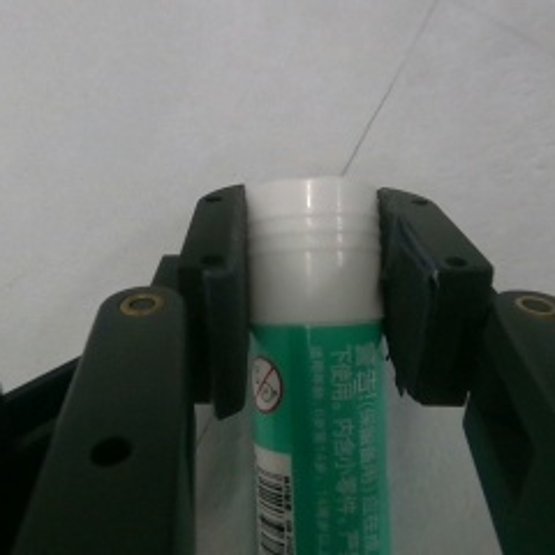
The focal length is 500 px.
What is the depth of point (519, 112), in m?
0.125
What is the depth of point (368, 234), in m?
0.086
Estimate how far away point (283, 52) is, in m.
0.122
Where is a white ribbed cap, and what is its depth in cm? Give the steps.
Location: (313, 216)
Opposite edges: (311, 179), (315, 322)
Size in the image = sqrt((315 - 311)^2 + (322 - 179)^2) = 143 px
Actual size ≈ 2.4 cm
Distance from the camera = focal length * actual size / size in the image = 500 * 2.4 / 143 = 8.4 cm
